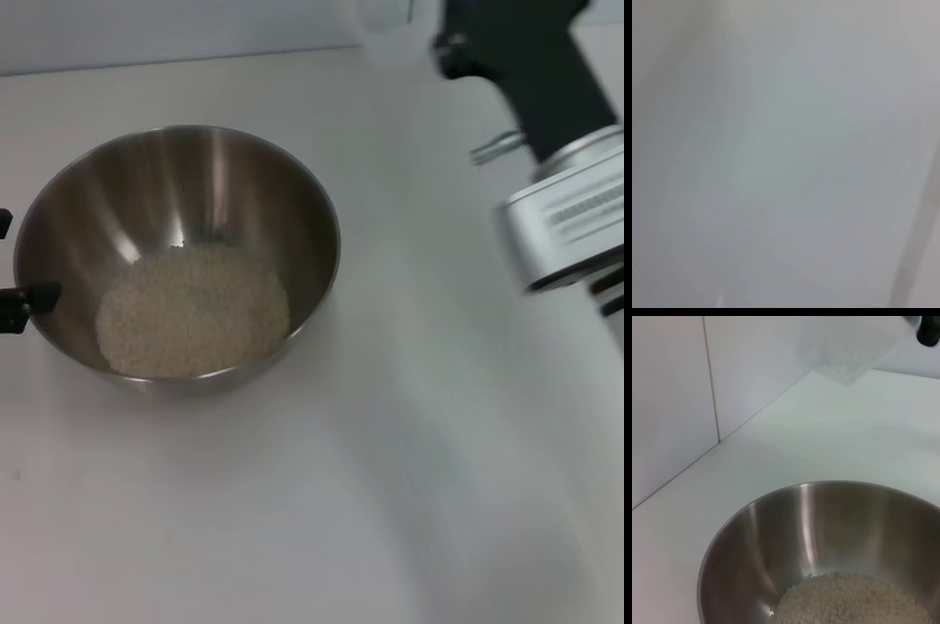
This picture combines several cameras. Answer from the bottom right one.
**Question:** What distance separates point 852,612 from the camera? (Unit: inches) Tell me briefly.
**Answer:** I'd say 14.0 in.

**Question:** Compute the depth difference, point 785,342 minus point 658,474. (Unit: inches) Tell me briefly.
**Answer:** Looks like 7.6 in.

**Question:** Please report the distance between the lens and the white tiled wall located at 643,412. (Unit: inches) Tell me briefly.
**Answer:** About 17.6 in from the camera.

